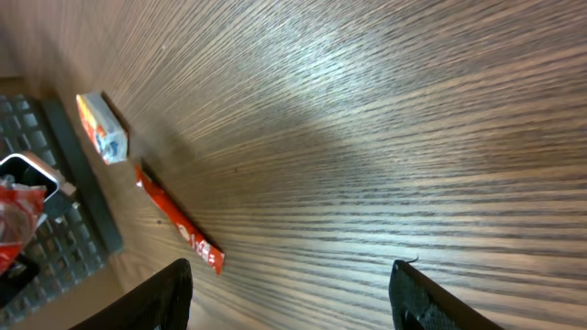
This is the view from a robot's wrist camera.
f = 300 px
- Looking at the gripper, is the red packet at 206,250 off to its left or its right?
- left
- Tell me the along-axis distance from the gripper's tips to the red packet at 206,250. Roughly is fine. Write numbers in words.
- one hundred fifty-two millimetres
